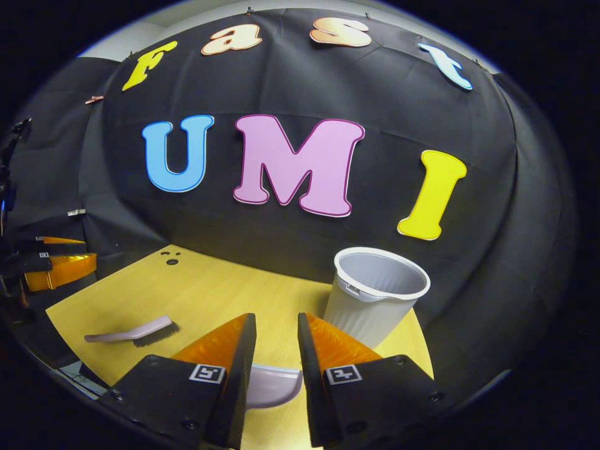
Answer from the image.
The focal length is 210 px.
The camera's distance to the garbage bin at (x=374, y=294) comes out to 0.31 metres.
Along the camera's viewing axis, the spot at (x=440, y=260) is 0.55 metres out.
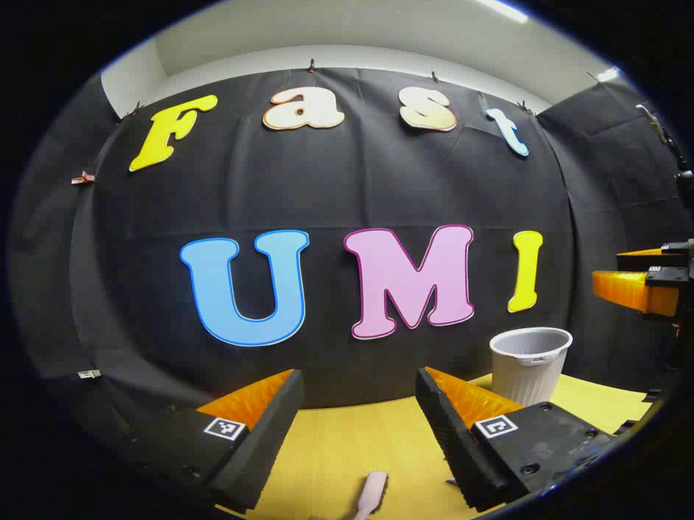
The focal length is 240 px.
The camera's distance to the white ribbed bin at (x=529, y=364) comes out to 0.35 metres.
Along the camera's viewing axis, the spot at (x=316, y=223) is 0.48 metres out.
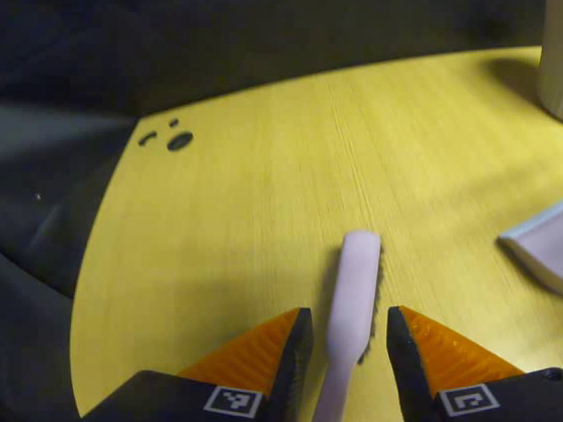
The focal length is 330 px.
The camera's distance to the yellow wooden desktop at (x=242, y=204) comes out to 0.44 metres.
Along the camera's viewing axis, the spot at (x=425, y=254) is 0.32 metres out.
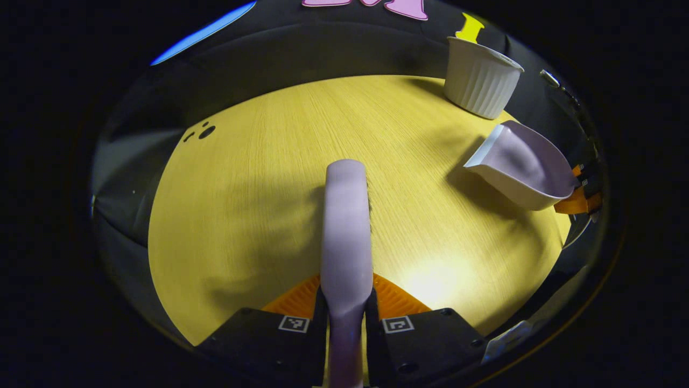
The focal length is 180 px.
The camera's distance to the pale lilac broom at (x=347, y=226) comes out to 0.13 metres.
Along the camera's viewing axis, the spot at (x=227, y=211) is 0.20 metres out.
